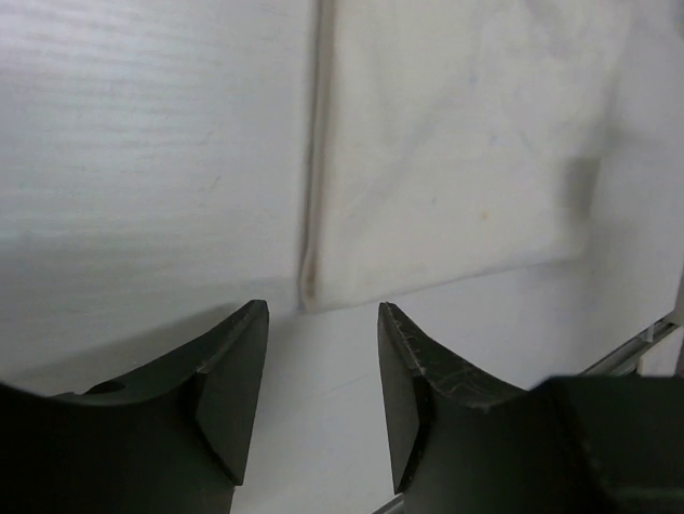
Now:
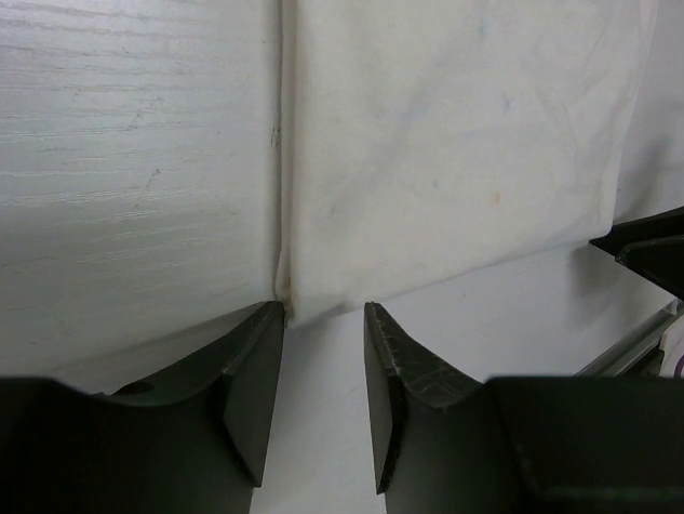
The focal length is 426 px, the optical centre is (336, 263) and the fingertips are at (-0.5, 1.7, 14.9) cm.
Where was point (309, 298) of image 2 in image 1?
[330, 291]
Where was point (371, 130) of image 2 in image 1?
[384, 154]
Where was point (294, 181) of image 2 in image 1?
[319, 193]
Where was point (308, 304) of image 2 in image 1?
[327, 296]
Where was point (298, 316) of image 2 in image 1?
[318, 307]
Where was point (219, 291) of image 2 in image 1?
[252, 285]
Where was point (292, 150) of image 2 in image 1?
[319, 169]
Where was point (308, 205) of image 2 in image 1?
[333, 211]
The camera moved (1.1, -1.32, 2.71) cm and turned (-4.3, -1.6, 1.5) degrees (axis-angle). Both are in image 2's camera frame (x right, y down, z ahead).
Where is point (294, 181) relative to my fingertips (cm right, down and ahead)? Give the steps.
Same point in image 1: (319, 193)
Lens distortion: small
With the camera's turn undone = (319, 193) rotated by (4.3, 1.6, -1.5) degrees = (328, 160)
Disparity in x = 328 − 294 = 34 px
Pixels from centre = 328 − 336 = -8 px
Depth = (focal length × move right − pixels from centre × move ahead) ÷ disparity = (426 × 1.1 − (-8) × 2.71) ÷ 34 = (468.6 − (-21.68)) ÷ 34 = 490.28 ÷ 34 = 14.4 cm
Right of the camera = (x − centre x) × depth ÷ focal length = (294 − 336) × 14.4 ÷ 426 = -1.4 cm
Down from the camera = (y − centre y) × depth ÷ focal length = (181 − 263) × 14.4 ÷ 426 = -2.8 cm
From the fingertips = (right, down, depth) − fingertips = (-1.4, -2.8, 14.4) − (-0.5, 1.7, 14.9) = (-0.9, -4.5, -0.5) cm
Between the fingers? no
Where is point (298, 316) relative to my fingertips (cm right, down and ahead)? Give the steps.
Same point in image 1: (318, 307)
Lens distortion: small
With the camera's turn undone = (318, 307) rotated by (4.3, 1.6, -1.5) degrees = (331, 275)
Disparity in y = 275 − 316 = -41 px
Pixels from centre = 275 − 263 = 12 px
Depth = (focal length × move down − pixels from centre × move ahead) ÷ disparity = (426 × (-1.32) − 12 × 2.71) ÷ (-41) = (-562.32 − 32.52) ÷ (-41) = -594.84 ÷ (-41) = 14.5 cm
Right of the camera = (x − centre x) × depth ÷ focal length = (298 − 336) × 14.5 ÷ 426 = -1.3 cm
Down from the camera = (y − centre y) × depth ÷ focal length = (316 − 263) × 14.5 ÷ 426 = 1.8 cm
From the fingertips = (right, down, depth) − fingertips = (-1.3, 1.8, 14.5) − (-0.5, 1.7, 14.9) = (-0.8, 0.1, -0.4) cm
Between the fingers? yes
